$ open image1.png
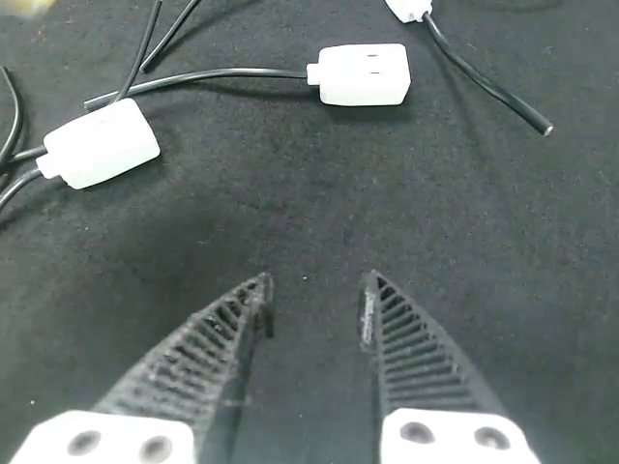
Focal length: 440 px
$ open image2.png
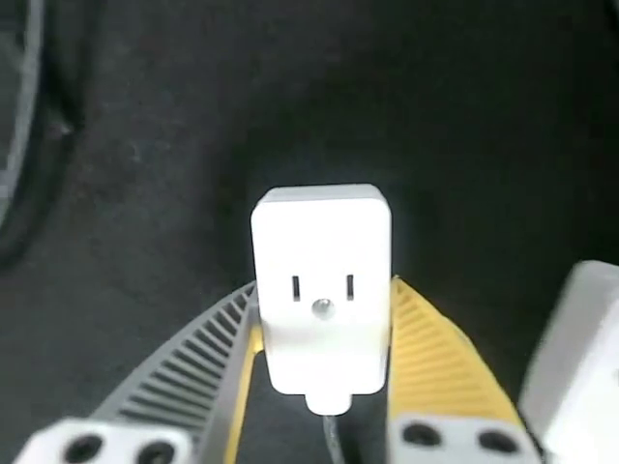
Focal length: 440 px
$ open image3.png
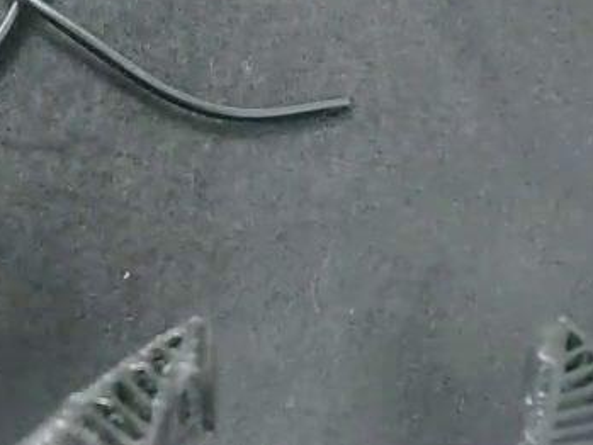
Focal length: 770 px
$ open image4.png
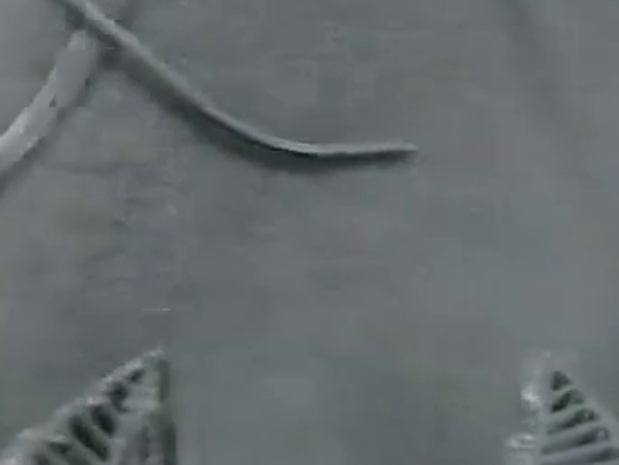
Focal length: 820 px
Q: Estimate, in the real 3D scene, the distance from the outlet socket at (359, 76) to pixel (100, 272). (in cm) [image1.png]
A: ~16.8 centimetres
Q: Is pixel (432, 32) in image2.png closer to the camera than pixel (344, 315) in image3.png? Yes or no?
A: yes
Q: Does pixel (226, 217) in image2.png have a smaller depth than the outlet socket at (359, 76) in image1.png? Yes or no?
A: yes
